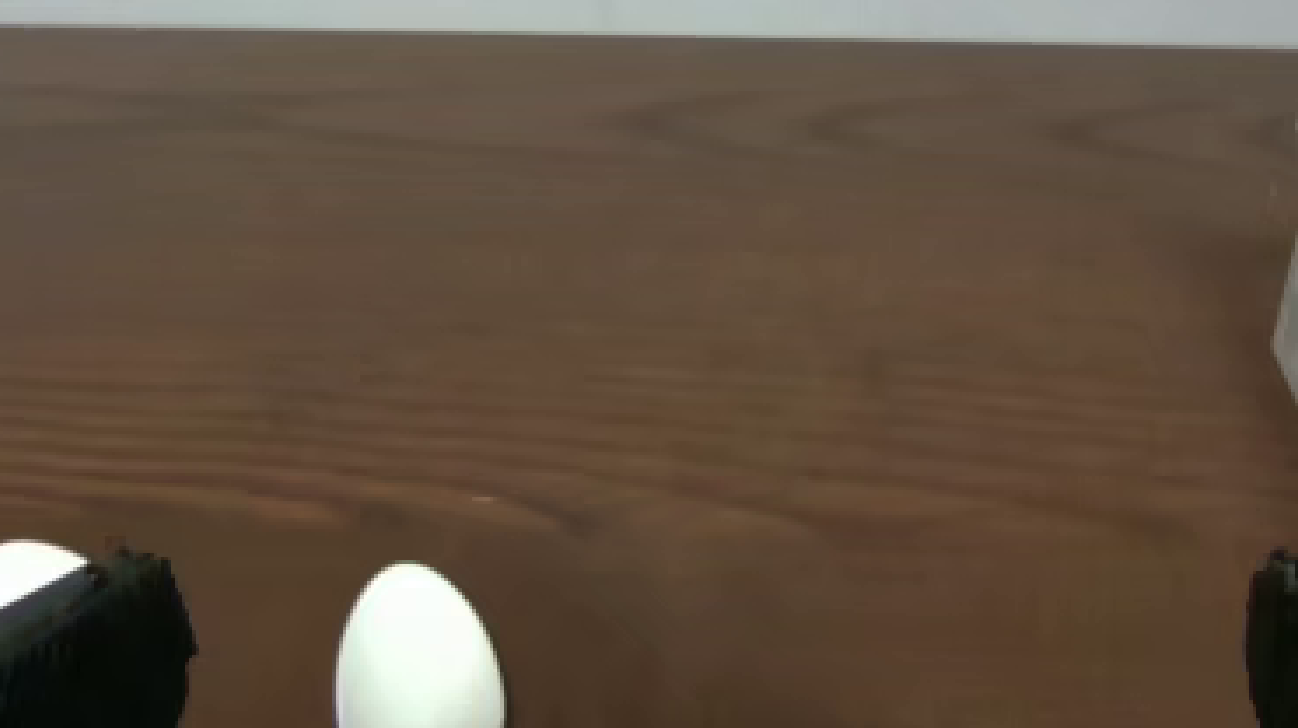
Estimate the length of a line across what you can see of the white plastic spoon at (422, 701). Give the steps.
Real size: about 3.9 cm
Opposite edges: (337, 701), (502, 701)
Apparent size = 502 - 337 = 165 px
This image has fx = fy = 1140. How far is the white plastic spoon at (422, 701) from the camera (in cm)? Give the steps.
Distance from the camera = focal length * real size / apparent size = 1140 * 3.9 / 165 = 26.9 cm
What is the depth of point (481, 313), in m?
0.41
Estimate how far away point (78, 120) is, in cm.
53.0
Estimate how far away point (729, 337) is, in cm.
39.6
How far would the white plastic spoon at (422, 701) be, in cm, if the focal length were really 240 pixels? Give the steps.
Distance from the camera = focal length * real size / apparent size = 240 * 3.9 / 165 = 5.7 cm
